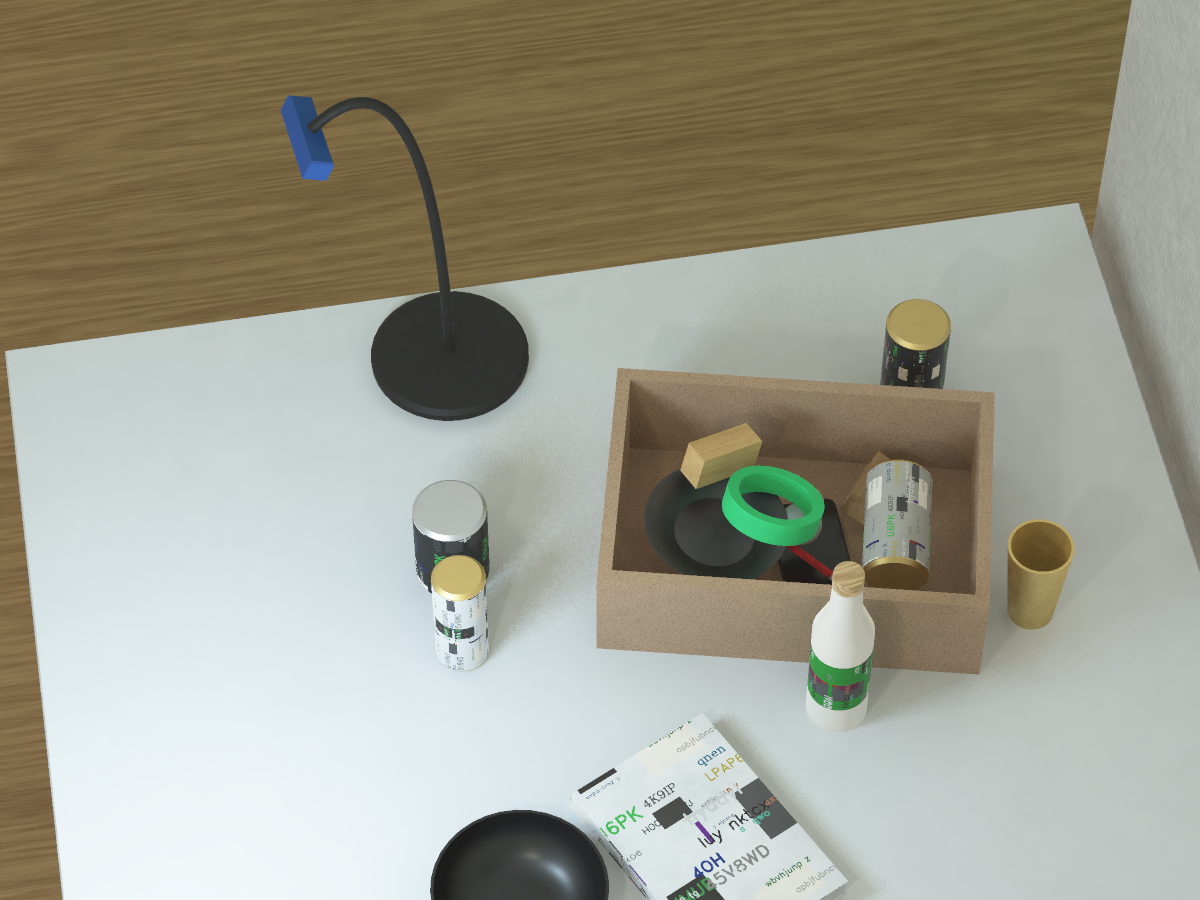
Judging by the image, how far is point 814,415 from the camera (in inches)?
148.70

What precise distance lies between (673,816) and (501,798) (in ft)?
0.56

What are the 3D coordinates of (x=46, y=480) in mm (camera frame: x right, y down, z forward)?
(-568, 31, 3827)

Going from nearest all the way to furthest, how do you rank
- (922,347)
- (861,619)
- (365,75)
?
(861,619) < (922,347) < (365,75)

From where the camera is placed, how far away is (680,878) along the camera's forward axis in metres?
3.53

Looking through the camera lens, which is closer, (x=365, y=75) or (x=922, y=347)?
(x=922, y=347)

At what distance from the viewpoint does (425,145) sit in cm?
517.0

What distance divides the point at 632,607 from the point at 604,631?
0.05m

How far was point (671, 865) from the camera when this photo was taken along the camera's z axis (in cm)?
353.4

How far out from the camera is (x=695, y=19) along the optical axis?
5.31m

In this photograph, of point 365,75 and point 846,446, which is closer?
point 846,446

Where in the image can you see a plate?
[706, 531]

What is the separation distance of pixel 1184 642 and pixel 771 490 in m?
0.44

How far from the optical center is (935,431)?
3782 mm

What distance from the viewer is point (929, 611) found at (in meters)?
3.61

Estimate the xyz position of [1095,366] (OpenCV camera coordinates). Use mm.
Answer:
(520, -88, 3914)

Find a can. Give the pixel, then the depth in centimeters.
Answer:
[449,526], 365.9 centimeters

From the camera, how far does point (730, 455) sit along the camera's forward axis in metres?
3.69

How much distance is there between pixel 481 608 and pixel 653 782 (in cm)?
23.7
